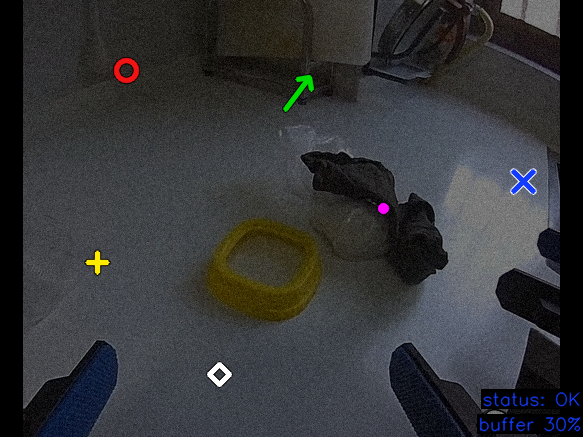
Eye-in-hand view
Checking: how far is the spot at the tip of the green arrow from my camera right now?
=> 47.7 cm.
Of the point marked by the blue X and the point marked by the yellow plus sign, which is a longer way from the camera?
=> The point marked by the blue X.
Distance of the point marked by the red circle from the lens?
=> 46.1 cm.
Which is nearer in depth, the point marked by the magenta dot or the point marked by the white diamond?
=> The point marked by the white diamond.
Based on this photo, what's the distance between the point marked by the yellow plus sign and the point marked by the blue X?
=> 51.1 cm.
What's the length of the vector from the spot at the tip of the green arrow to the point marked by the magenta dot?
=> 32.2 cm.
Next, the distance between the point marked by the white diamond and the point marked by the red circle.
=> 48.4 cm.
